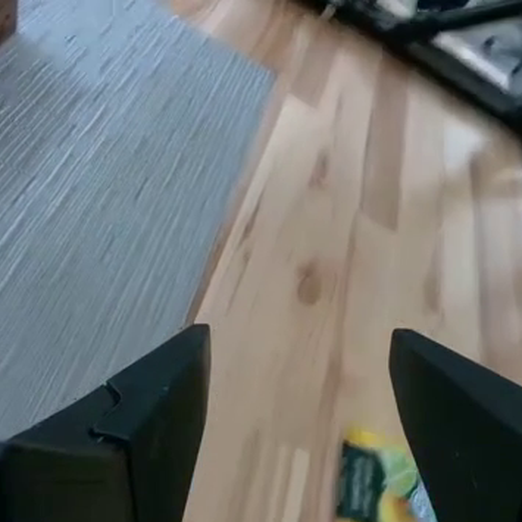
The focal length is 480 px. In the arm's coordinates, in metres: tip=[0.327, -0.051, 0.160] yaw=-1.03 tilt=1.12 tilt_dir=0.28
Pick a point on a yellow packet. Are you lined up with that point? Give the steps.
Yellow packet: at (384, 502)
Going straight down, the gripper lands at: (134, 510)
Error right in the image ~ 0.142 m
Error up in the image ~ 0.019 m
Image right, in the arm's axes = (cos(yaw), sin(yaw)) = (cos(-1.03), sin(-1.03)) = (0.515, -0.857)
Image up, in the arm's axes = (-sin(yaw), cos(yaw)) = (0.857, 0.515)
Move = error right * image right + error up * image up = 0.142 * (0.515, -0.857) + 0.019 * (0.857, 0.515) = (0.089, -0.112) m
Goal = tip + move = (0.327, -0.051) + (0.089, -0.112) = (0.416, -0.163) m
Distance to move = sqrt(0.089**2 + (-0.112)**2) = 0.143 m
Lined up (within 0.02 m)? 0.143 >= 0.02, so no
